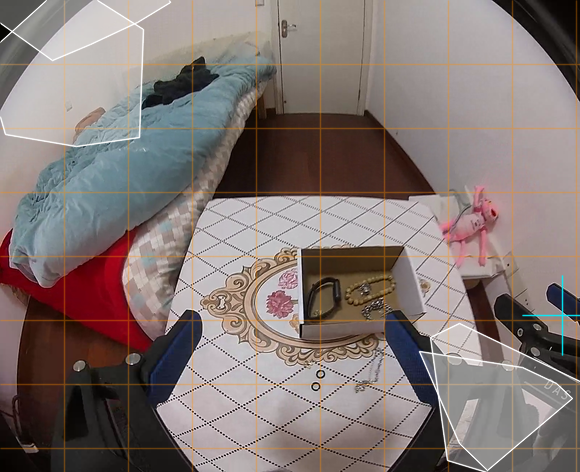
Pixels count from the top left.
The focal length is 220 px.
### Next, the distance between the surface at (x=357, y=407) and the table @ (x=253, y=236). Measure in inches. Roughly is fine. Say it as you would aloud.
Fourteen inches

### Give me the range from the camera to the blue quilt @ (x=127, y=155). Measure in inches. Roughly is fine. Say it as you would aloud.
Fifteen inches

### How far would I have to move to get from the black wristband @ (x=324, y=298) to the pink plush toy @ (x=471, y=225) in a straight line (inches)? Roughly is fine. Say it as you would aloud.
Thirty inches

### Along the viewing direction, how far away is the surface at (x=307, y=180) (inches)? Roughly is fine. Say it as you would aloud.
Fifty inches

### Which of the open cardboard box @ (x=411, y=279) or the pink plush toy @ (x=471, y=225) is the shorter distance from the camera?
The open cardboard box

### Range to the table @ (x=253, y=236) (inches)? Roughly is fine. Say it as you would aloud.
Seventeen inches

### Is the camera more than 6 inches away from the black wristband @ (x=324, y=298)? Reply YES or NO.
YES

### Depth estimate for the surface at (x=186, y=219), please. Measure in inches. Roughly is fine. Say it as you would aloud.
Nineteen inches

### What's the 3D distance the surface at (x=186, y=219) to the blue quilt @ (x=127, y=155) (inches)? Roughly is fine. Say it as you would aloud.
Nine inches

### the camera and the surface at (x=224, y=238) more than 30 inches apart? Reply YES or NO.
NO

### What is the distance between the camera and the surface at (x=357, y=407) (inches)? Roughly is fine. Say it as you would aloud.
Ten inches

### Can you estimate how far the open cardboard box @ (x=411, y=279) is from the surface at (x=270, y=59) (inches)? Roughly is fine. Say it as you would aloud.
Eighty-three inches

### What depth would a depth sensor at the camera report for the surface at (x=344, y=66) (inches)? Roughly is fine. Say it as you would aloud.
Sixty-one inches

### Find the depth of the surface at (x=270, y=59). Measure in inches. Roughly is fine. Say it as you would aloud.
Fifty-eight inches

